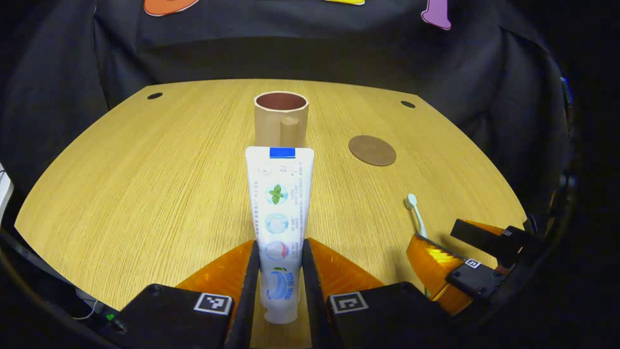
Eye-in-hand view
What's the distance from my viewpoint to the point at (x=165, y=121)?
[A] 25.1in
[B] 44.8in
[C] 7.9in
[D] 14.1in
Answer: D
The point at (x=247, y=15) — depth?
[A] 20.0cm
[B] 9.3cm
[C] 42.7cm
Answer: C
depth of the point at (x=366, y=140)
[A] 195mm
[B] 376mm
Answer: B
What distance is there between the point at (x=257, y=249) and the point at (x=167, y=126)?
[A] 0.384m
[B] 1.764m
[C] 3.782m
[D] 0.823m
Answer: A
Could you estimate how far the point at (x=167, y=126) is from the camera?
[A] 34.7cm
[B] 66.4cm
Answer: A
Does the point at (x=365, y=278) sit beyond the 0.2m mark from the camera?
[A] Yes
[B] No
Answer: B
